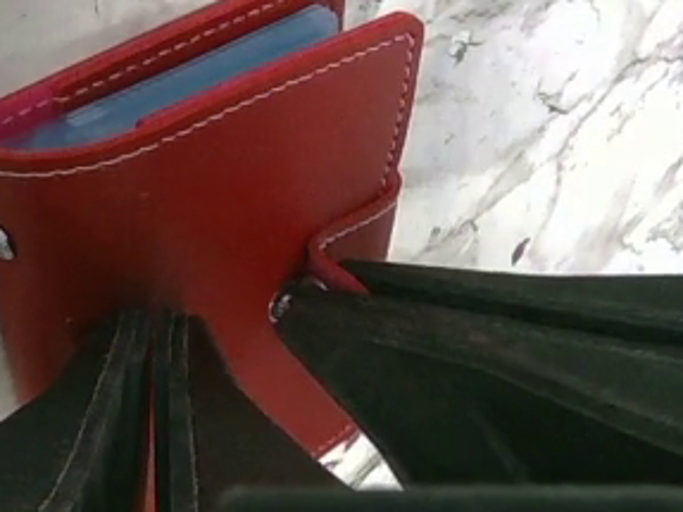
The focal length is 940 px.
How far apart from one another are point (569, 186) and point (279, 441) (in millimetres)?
231

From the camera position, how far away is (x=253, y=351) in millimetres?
173

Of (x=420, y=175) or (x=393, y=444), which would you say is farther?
(x=420, y=175)

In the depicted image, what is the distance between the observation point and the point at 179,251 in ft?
0.467

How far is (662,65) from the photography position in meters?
0.315

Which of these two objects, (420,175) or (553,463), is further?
(420,175)

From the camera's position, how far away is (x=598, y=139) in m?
0.305

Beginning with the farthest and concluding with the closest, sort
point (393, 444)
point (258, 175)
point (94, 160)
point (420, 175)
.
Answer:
point (420, 175), point (393, 444), point (258, 175), point (94, 160)

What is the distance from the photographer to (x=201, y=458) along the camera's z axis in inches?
3.41

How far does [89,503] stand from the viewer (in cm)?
7.3

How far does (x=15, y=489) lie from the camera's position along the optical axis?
76 mm

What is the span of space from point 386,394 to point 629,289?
42 millimetres

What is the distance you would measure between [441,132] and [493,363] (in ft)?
0.296

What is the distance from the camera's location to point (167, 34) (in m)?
0.137

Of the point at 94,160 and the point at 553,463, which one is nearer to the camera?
the point at 94,160

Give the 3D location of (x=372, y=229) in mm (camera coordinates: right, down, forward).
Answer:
(5, -5, 176)

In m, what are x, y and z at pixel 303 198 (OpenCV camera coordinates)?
(-0.007, -0.010, 0.158)

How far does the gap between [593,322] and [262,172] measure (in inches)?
2.15

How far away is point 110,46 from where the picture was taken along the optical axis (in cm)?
13.3

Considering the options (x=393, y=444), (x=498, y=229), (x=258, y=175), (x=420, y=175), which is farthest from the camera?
(x=498, y=229)

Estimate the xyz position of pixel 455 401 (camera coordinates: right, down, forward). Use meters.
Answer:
(0.018, 0.023, 0.154)

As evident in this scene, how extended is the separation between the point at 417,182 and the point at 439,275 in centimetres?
6.7
